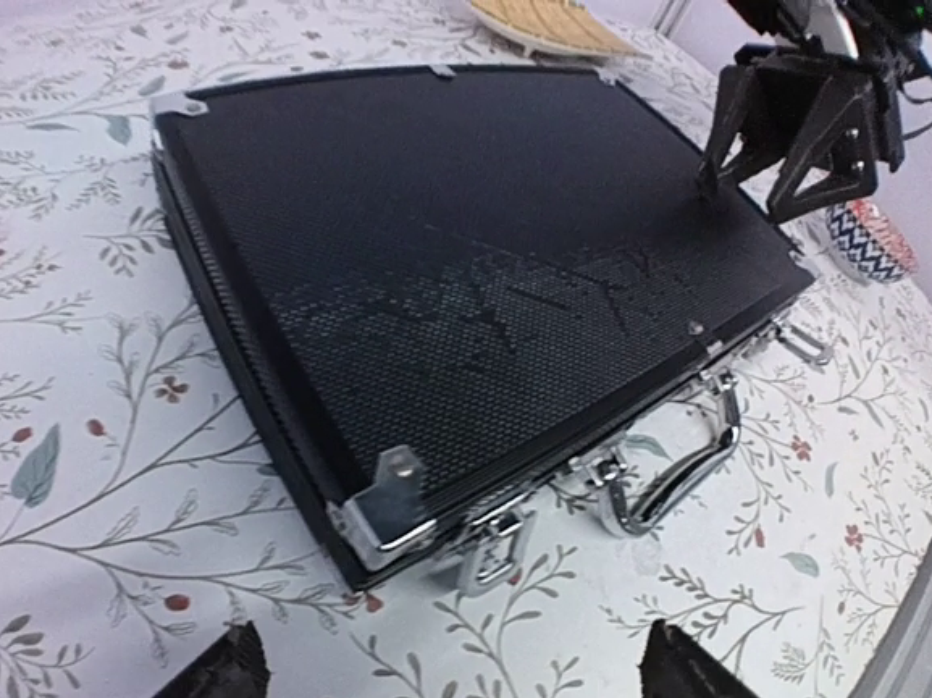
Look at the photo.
How far does the hand need to go straight ahead to be even with the black rectangular briefcase in cm?
I'd say 11.2 cm.
Which one, up or down in the camera frame, makes the tool point straight at the black rectangular briefcase?
Up, as the camera sees it.
